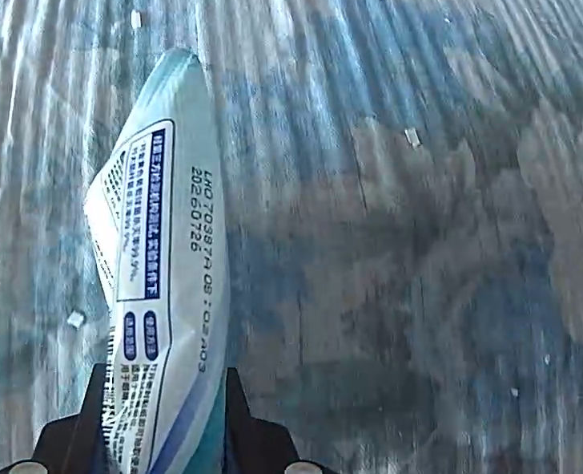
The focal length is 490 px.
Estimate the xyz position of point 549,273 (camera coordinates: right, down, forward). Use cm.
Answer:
(10.0, 1.2, 16.9)

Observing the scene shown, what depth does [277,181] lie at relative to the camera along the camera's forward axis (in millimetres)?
168

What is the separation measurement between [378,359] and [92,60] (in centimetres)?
15.5

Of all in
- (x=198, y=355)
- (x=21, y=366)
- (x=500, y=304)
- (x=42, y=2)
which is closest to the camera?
(x=198, y=355)

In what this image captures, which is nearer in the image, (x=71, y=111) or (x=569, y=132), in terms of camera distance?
(x=71, y=111)

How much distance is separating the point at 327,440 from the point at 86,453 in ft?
0.287

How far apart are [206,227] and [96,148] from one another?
0.095m

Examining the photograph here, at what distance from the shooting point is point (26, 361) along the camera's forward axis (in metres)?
0.139

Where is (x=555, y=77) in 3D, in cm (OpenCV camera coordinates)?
(12.9, -7.3, 20.0)

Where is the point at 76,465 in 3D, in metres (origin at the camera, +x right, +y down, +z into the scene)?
(-0.034, 0.039, 0.070)

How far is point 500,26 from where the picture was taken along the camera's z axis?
206 mm

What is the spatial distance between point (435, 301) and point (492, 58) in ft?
0.373

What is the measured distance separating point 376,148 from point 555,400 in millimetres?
113

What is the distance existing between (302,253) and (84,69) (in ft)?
0.366

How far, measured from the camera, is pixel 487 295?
163mm

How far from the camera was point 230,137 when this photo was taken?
17.1cm

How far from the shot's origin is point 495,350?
0.157m

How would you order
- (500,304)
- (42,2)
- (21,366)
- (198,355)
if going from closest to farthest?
1. (198,355)
2. (21,366)
3. (500,304)
4. (42,2)

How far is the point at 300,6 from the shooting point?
0.195 metres

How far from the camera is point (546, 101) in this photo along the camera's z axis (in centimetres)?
19.5

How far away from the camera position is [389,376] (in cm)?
15.1

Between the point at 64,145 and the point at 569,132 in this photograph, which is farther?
the point at 569,132
